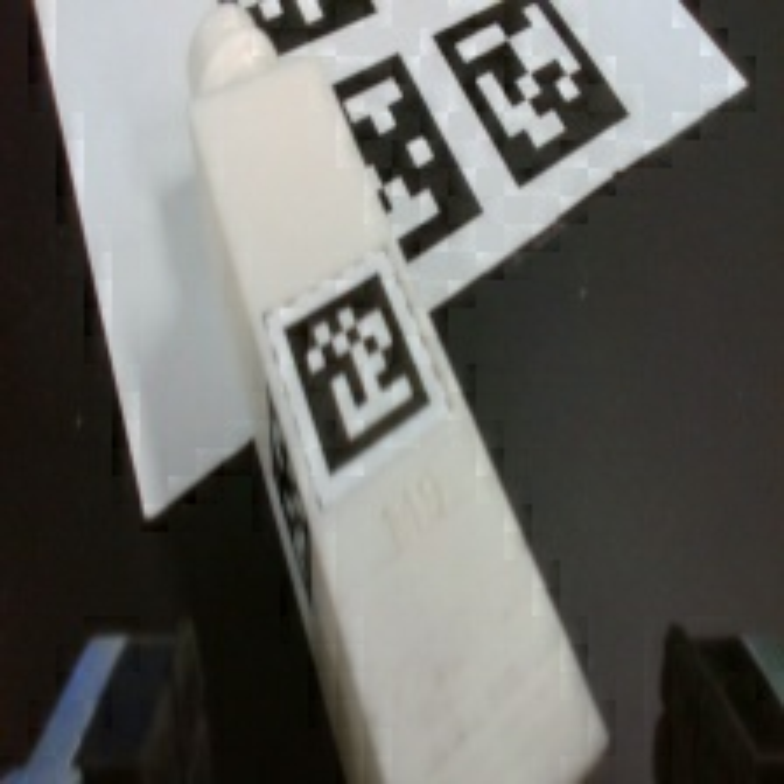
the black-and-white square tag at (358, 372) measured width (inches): 1.0
